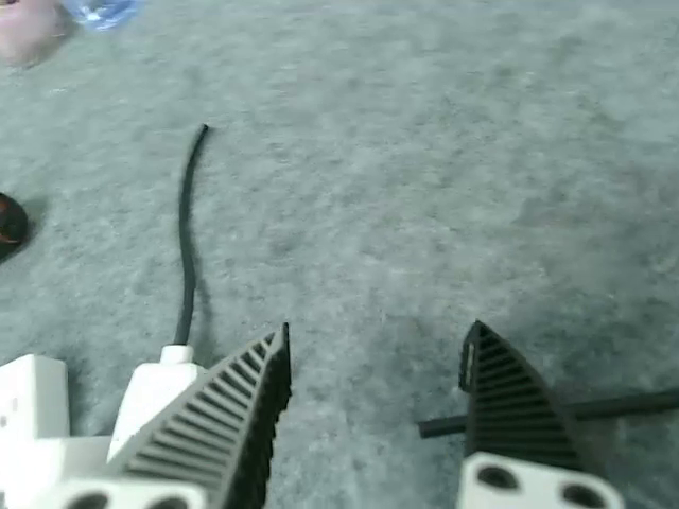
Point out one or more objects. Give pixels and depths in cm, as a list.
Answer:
- white connector [156,390]: 17.7 cm
- thin dark lead [188,232]: 23.3 cm

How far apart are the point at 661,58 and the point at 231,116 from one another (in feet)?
0.662

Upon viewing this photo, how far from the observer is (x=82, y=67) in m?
0.345

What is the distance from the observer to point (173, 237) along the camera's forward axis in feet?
0.779

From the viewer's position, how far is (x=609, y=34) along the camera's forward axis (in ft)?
0.673

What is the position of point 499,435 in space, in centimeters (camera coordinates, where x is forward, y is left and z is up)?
(8.5, -2.9, -3.2)

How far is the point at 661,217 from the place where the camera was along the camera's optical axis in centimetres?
16.4

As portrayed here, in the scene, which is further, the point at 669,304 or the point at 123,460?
the point at 669,304

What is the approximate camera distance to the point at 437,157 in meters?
0.206

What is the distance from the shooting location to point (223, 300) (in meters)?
0.210

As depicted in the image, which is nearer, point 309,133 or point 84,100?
point 309,133

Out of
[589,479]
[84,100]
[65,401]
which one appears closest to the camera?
[589,479]

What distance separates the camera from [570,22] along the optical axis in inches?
8.45

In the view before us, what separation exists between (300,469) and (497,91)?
0.174 m

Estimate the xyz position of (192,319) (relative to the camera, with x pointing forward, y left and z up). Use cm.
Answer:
(21.1, 6.4, -2.8)

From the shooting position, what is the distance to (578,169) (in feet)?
0.597

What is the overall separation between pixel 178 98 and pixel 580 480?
28.4 centimetres

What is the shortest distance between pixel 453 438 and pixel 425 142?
0.402 feet
